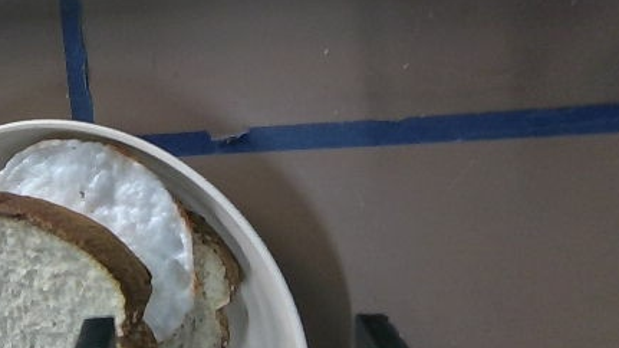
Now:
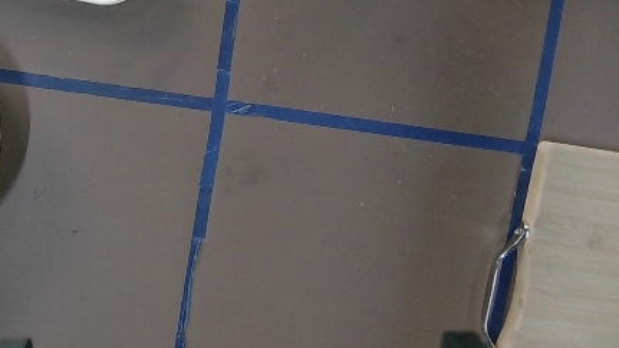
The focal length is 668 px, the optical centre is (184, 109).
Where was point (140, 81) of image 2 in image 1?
[575, 90]
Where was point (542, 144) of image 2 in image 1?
out of view
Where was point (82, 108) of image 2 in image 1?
[454, 170]
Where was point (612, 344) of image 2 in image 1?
out of view
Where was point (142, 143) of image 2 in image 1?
[607, 221]
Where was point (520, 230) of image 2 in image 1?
out of view
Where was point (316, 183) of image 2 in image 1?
out of view
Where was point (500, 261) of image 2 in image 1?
out of view
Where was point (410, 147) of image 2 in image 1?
out of view
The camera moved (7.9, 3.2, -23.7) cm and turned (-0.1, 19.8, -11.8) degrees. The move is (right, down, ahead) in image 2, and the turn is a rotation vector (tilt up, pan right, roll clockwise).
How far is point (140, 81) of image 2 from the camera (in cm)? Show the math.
Match in image 1: (575, 90)
Lens distortion: small
With the camera's turn undone = (575, 90) rotated by (0.1, -19.8, 11.8) degrees = (306, 140)
Disparity in x = 306 - 140 = 166 px
Pixels from centre = 306 - 184 = 122 px
Depth = (focal length * move right - pixels from centre * move ahead) / disparity = (668 * 7.9 - 122 * (-23.7)) / 166 = (5277.2 - (-2891.4)) / 166 = 8168.6 / 166 = 49.2 cm
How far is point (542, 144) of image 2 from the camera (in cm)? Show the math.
Match in image 1: out of view, so can't triangulate
Estimated depth: about 49.4 cm
